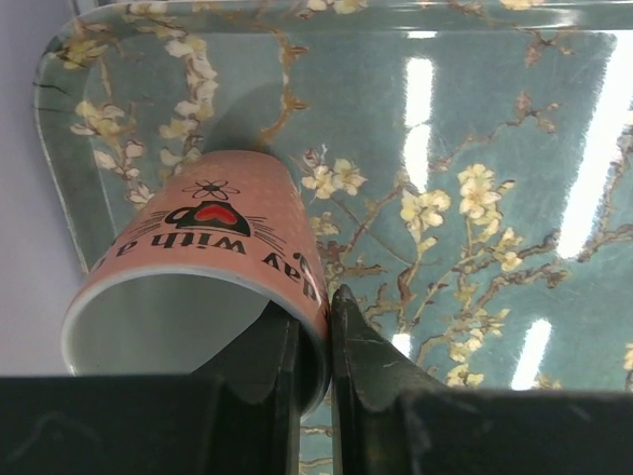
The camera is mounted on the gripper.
What depth does the camera see the spot at pixel column 609, row 126 at (cm)? No need to be exact. Answer in JSON.
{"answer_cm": 17}
closer one? the spot at pixel column 39, row 301 / the spot at pixel column 421, row 37
Answer in JSON.
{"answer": "spot at pixel column 421, row 37"}
Depth estimate for the spot at pixel column 624, row 99, please. Give it in cm. No need to be exact. Answer in JSON.
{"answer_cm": 17}
Camera-to-spot at pixel column 380, row 108 range (cm)? No need to be exact. Answer in JSON.
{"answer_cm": 17}
